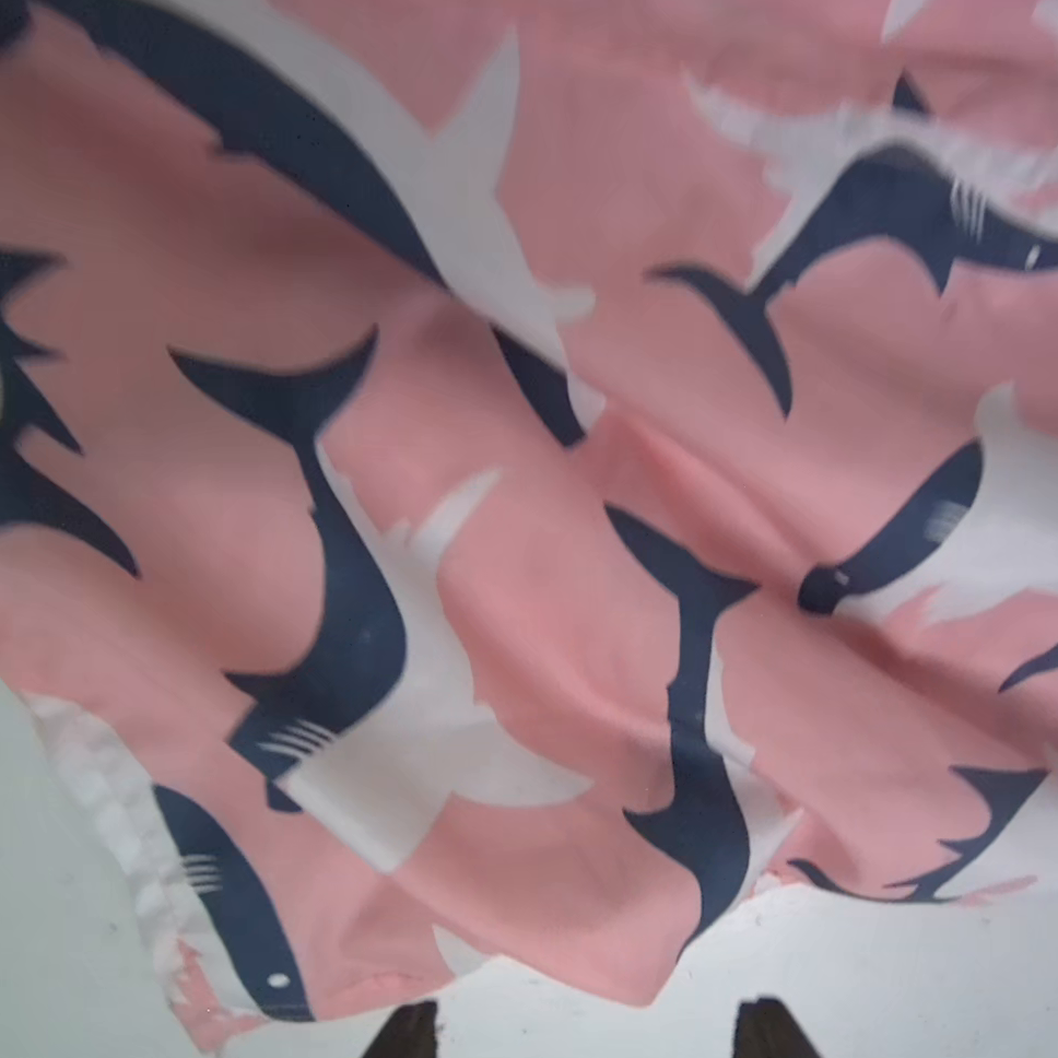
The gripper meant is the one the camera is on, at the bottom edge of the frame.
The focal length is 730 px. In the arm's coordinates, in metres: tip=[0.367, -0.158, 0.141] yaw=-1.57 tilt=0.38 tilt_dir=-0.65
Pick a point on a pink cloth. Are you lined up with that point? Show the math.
Pink cloth: pixel (633, 444)
Spot straight below the gripper: (506, 748)
Offset right in the image ~ 0.039 m
Offset up in the image ~ 0.075 m
Image right, in the arm's axes = (cos(yaw), sin(yaw)) = (cos(-1.57), sin(-1.57)) = (0.001, -1.000)
Image up, in the arm's axes = (-sin(yaw), cos(yaw)) = (1.000, 0.001)
Move = offset right * image right + offset up * image up = 0.039 * (0.001, -1.000) + 0.075 * (1.000, 0.001) = (0.075, -0.039) m
Target = tip + move = (0.367, -0.158) + (0.075, -0.039) = (0.442, -0.197) m
Distance to move = sqrt(0.075**2 + (-0.039)**2) = 0.085 m
Lined up (within 0.02 m)? 0.085 >= 0.02, so no
